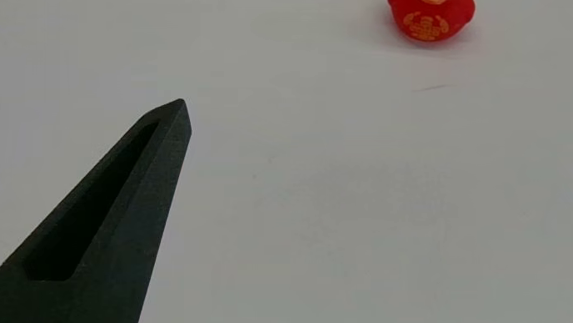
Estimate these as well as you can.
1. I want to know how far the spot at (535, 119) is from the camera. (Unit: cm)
31.1
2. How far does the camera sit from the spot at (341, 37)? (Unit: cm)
35.3
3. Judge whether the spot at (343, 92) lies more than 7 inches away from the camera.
yes
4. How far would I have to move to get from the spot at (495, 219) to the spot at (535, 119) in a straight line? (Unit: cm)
8.3
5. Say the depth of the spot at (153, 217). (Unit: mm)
111
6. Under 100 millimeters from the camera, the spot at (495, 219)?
no
